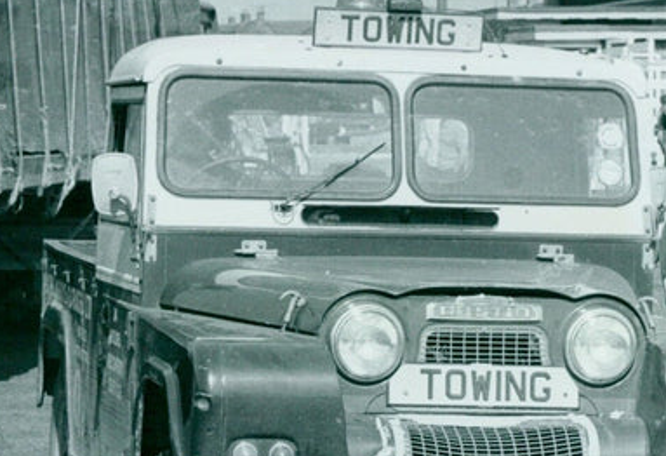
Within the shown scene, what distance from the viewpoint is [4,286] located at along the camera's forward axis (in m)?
16.1

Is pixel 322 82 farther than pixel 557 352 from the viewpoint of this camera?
Yes

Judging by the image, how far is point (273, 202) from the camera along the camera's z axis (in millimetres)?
6828

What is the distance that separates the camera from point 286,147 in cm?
693

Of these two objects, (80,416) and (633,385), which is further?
(80,416)

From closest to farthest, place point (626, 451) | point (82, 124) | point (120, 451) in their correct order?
1. point (626, 451)
2. point (120, 451)
3. point (82, 124)

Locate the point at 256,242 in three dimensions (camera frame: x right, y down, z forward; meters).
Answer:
(-0.27, 0.05, 6.79)

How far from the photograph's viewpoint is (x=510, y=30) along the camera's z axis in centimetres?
1679

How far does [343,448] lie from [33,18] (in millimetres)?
9303

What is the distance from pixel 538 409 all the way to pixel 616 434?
251mm

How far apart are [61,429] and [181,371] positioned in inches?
111

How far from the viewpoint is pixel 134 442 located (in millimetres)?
6342

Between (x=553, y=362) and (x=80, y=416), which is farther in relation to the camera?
(x=80, y=416)

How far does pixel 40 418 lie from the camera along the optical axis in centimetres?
1229

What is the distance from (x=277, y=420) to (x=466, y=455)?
0.58 meters

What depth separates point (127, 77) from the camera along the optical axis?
7309mm

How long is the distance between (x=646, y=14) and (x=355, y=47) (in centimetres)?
1819

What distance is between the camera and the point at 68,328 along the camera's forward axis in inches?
318

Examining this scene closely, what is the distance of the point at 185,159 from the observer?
6894 millimetres

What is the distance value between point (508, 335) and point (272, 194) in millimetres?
1344

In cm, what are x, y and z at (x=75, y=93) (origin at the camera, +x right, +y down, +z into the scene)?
(-200, -104, 1522)

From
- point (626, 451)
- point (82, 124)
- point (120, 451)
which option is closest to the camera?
point (626, 451)

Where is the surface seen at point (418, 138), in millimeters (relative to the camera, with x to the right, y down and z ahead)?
(307, -322, 6968)
